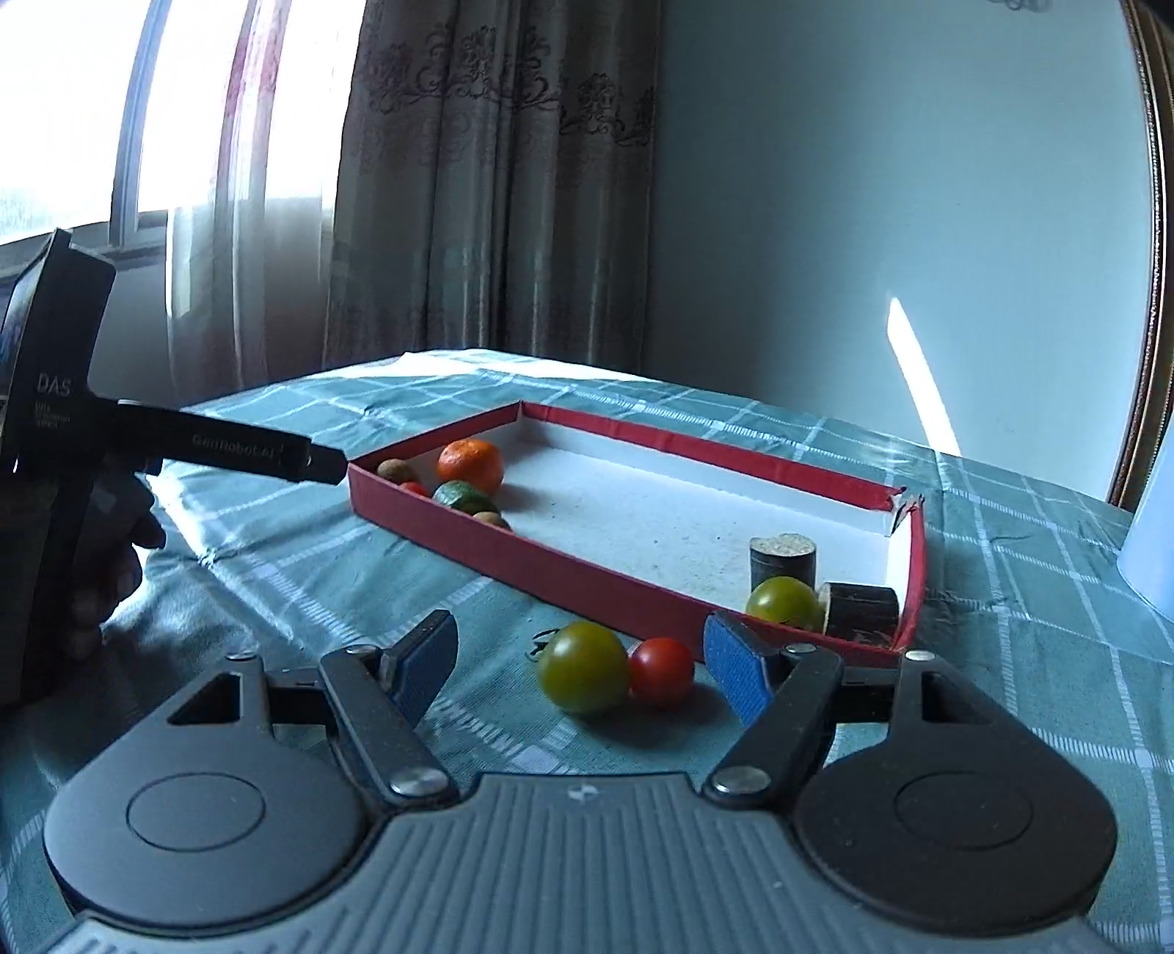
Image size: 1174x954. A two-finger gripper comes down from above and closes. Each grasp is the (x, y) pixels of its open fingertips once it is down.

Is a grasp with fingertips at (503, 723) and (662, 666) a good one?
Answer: No

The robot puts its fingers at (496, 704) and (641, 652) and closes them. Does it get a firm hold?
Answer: No

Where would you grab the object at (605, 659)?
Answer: [[537, 648], [636, 727]]

